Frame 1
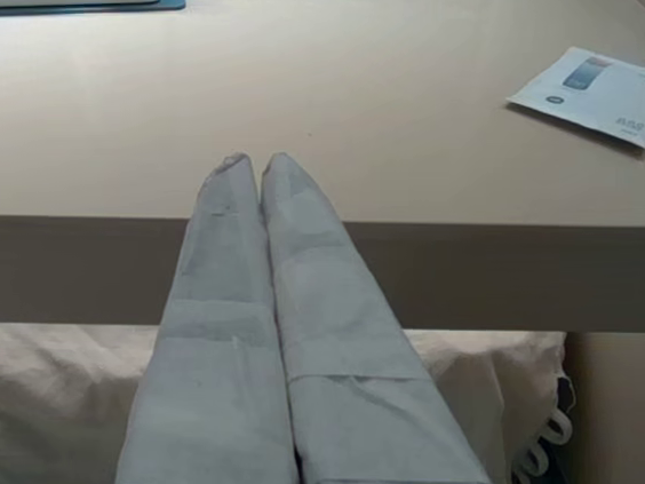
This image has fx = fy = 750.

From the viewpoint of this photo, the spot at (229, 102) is twenty-two inches away.
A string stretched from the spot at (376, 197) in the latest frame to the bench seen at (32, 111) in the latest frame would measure ten inches.
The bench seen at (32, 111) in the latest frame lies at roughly twenty inches from the camera.
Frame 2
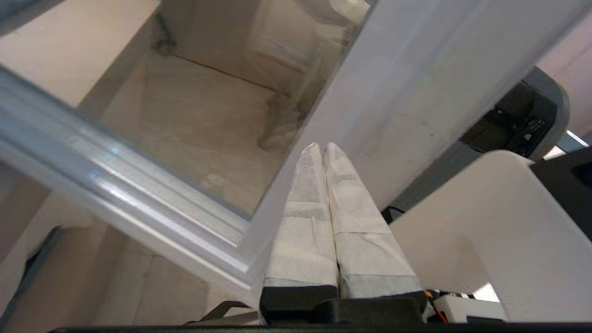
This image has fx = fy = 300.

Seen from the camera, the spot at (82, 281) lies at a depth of twenty-seven inches.
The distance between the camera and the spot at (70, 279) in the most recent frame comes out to twenty-seven inches.
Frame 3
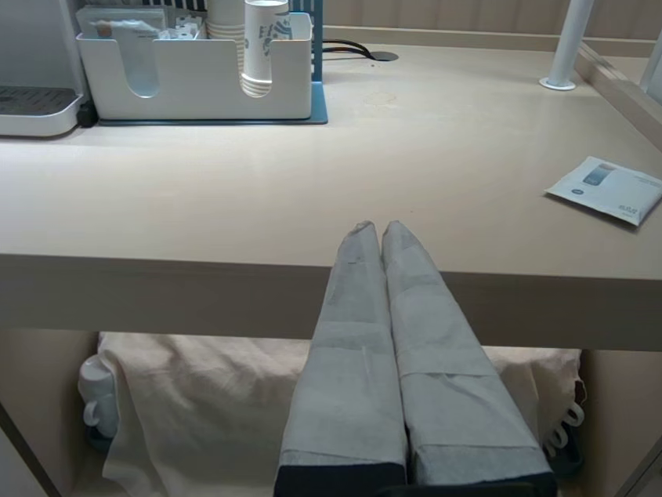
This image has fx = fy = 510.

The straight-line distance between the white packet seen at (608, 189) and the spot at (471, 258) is eight inches.
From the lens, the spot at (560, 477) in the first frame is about thirty-four inches away.
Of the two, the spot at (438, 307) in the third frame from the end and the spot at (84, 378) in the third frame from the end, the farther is the spot at (84, 378) in the third frame from the end.
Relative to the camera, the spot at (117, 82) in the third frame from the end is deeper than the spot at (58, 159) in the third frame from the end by three inches.
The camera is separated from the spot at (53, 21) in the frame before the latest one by eighteen inches.
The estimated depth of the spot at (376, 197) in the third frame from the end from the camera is nineteen inches.
